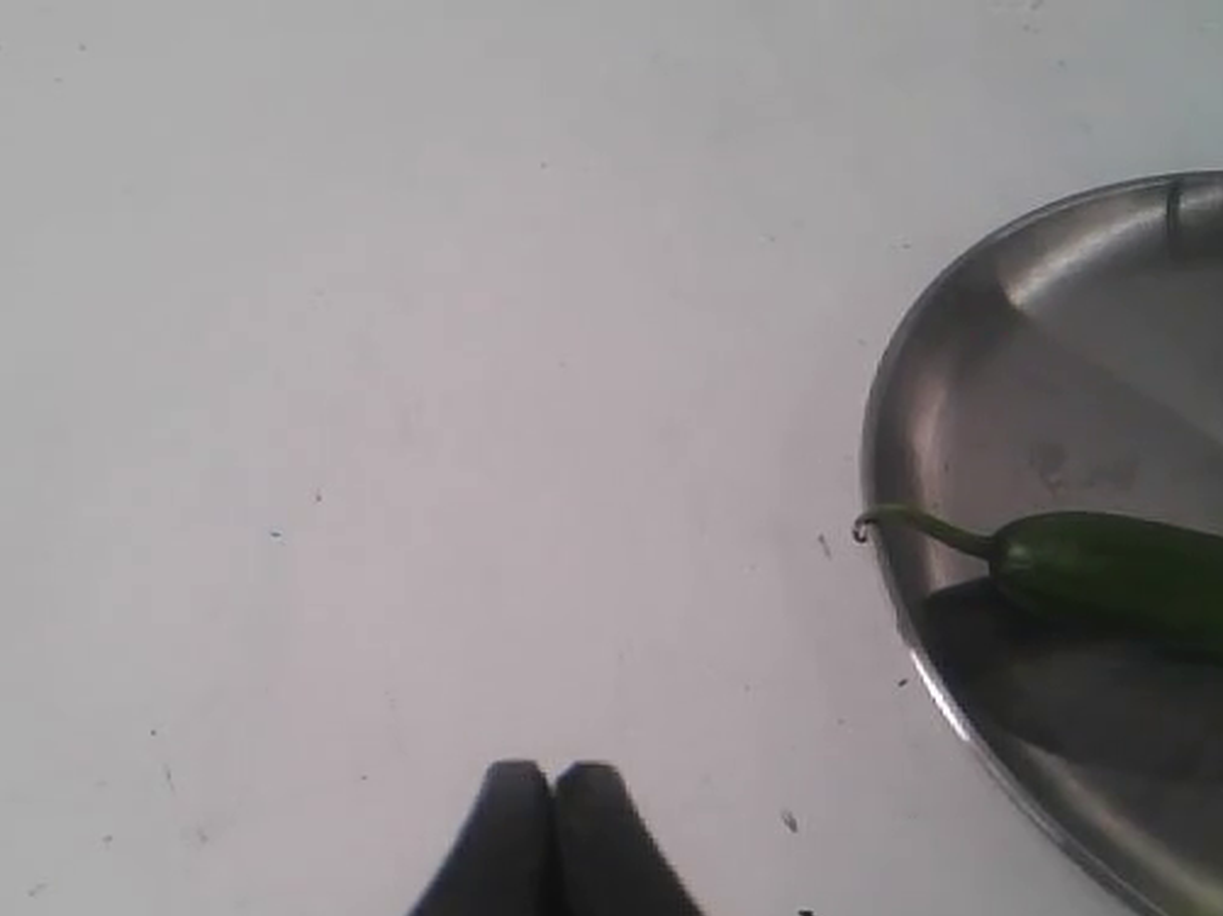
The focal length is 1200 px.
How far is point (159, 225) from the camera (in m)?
0.39
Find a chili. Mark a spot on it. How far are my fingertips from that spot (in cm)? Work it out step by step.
Where the fingertips would meet: pixel (554, 850), depth: about 12.0 cm
Chili: pixel (1151, 581), depth: about 27.7 cm
Ahead = object depth - fingertip depth = 27.7 - 12.0 = 15.7 cm
Right of the fingertips: about 13.9 cm
Down from the fingertips: about -2.0 cm
Total distance = sqrt(ahead^2 + right^2 + down^2) = sqrt(15.7^2 + 13.9^2 + (-2.0)^2) = 21.1 cm
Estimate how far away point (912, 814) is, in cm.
26.9
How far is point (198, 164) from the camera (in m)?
0.41
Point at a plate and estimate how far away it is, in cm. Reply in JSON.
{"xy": [980, 317], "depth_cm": 33.9}
